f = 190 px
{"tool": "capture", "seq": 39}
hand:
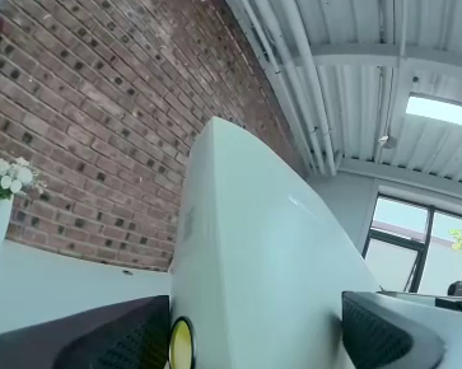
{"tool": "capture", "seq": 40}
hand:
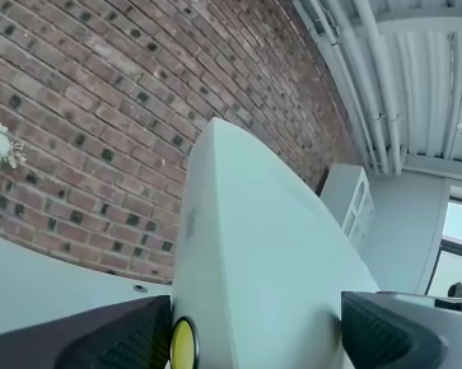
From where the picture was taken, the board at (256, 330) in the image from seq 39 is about 7.0 cm away.
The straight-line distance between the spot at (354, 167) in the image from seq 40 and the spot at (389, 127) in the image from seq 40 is 67.8 cm.
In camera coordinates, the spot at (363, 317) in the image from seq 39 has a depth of 6.9 cm.
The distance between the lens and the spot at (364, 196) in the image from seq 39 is 242.4 cm.
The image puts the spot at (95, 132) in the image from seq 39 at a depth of 81.1 cm.
